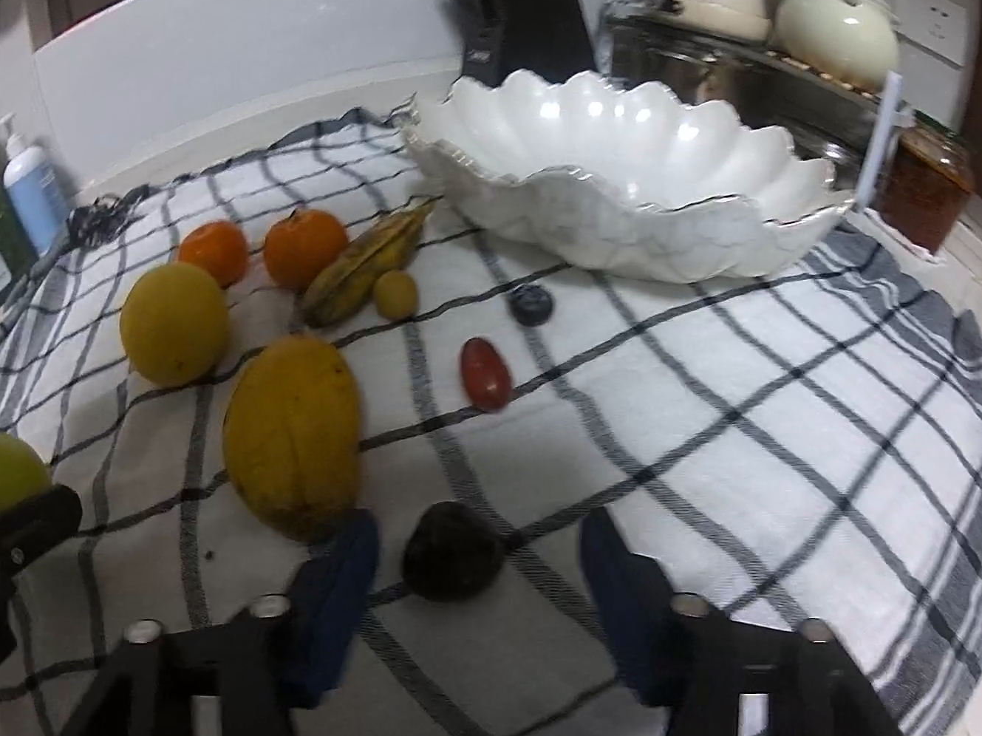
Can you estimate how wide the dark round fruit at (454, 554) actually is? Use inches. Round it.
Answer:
That'd be about 1 inch.
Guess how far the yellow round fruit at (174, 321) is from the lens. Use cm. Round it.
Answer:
Estimated at 16 centimetres.
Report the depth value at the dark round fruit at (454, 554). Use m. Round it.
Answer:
The camera is 0.12 metres from the dark round fruit at (454, 554).
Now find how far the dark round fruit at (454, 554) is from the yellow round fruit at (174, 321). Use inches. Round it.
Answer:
My estimate is 6 inches.
